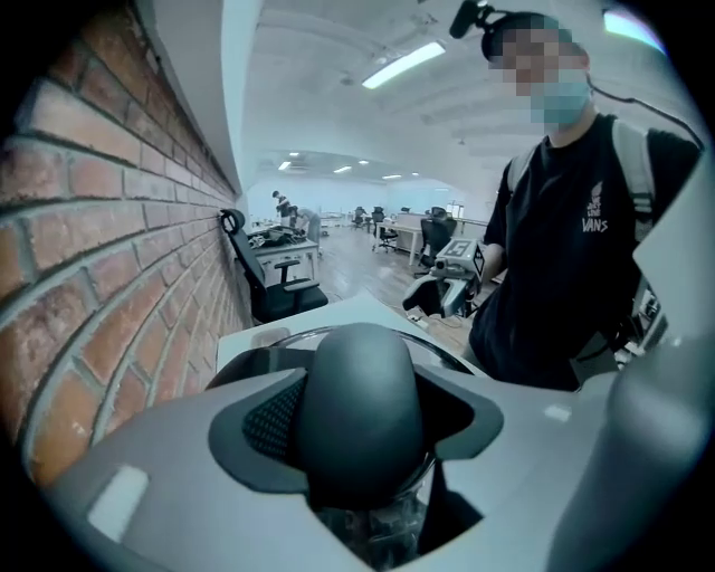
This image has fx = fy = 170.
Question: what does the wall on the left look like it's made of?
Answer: bricks and mortar

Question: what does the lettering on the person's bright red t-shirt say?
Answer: the t-shirt is black, and it says vans

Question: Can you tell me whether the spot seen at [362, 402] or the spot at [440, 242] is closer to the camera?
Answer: the spot seen at [362, 402]

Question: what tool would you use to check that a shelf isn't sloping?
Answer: a spirit level

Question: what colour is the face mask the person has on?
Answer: light blue-green

